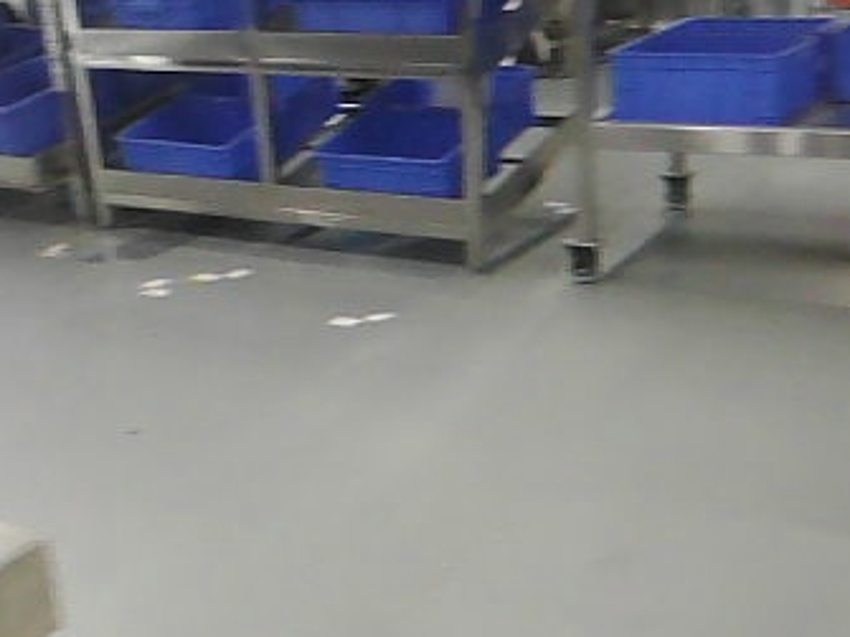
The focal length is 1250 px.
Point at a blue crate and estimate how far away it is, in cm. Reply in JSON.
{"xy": [704, 72], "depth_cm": 276.2}
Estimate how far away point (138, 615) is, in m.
1.826
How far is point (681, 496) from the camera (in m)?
2.030
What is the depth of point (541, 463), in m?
2.167
